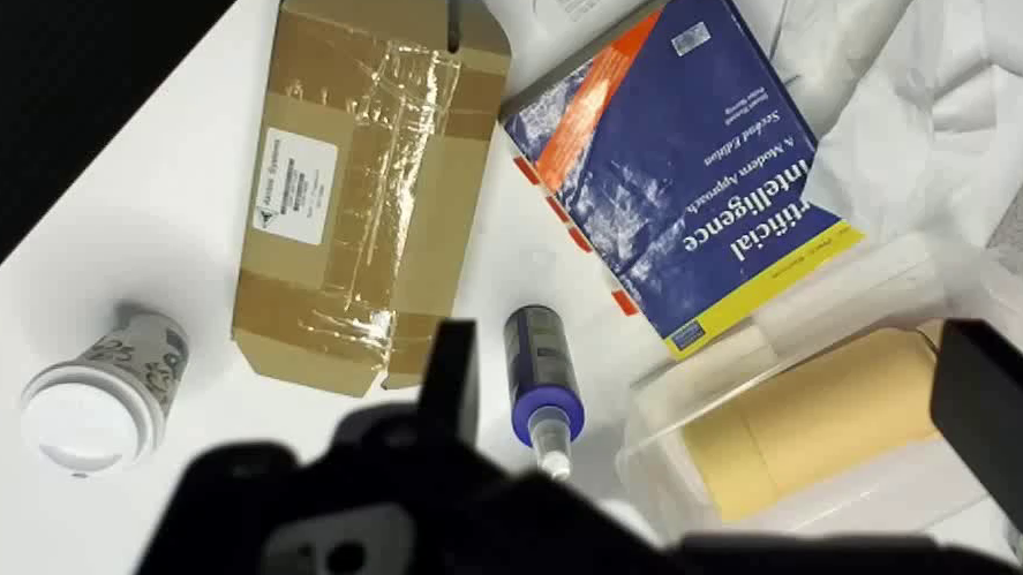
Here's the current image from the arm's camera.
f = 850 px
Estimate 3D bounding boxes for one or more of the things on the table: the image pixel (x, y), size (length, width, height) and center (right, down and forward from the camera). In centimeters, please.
- white paper coffee cup: [104, 409], [8.1, 7.7, 12.8], [-28.5, 6.4, 63.3] cm

